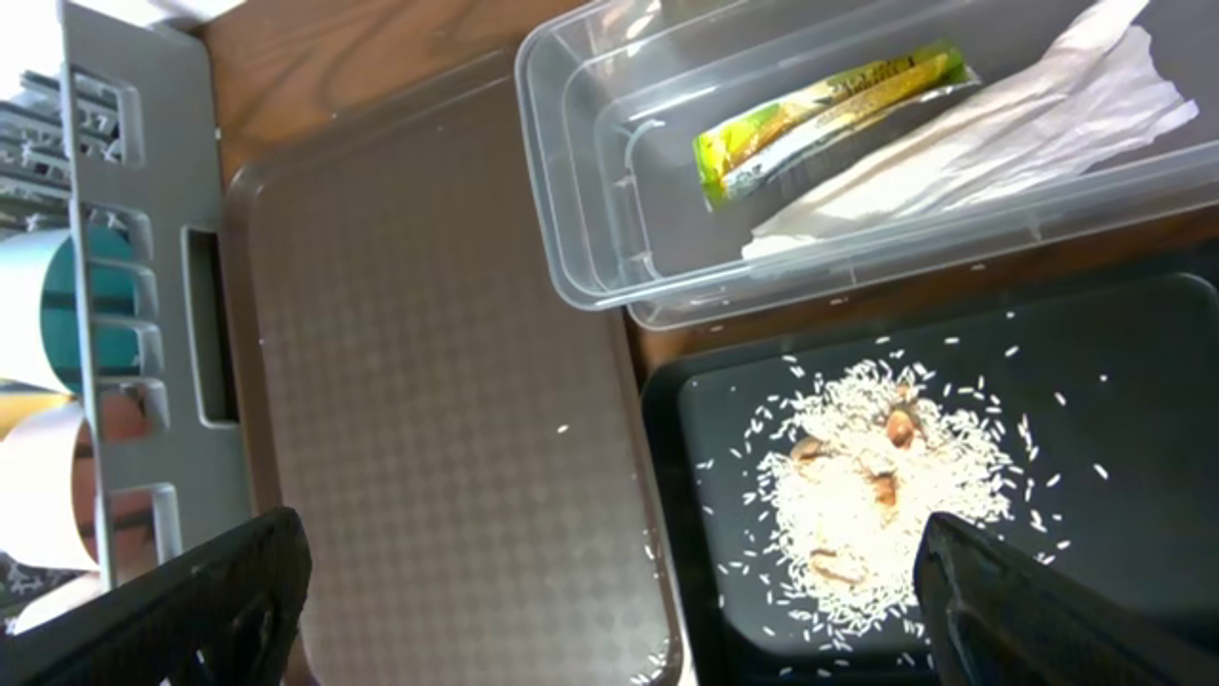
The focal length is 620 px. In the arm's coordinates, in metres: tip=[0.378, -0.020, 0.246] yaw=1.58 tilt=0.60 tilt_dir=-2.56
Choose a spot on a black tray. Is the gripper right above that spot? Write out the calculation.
Black tray: pixel (1124, 322)
Where the gripper would land: (767, 435)
Error right in the image ≈ 0.159 m
Error up in the image ≈ 0.056 m
Image right, in the arm's axes = (cos(yaw), sin(yaw)) = (cos(1.58), sin(1.58)) = (-0.009, 1.000)
Image up, in the arm's axes = (-sin(yaw), cos(yaw)) = (-1.000, -0.009)
Move = error right * image right + error up * image up = 0.159 * (-0.009, 1.000) + 0.056 * (-1.000, -0.009) = (-0.057, 0.158) m
Target = tip + move = (0.378, -0.020) + (-0.057, 0.158) = (0.321, 0.138) m
Distance to move = sqrt((-0.057)^2 + 0.158^2) = 0.168 m
Lined up (within 0.02 m)? 0.168 >= 0.02, so no
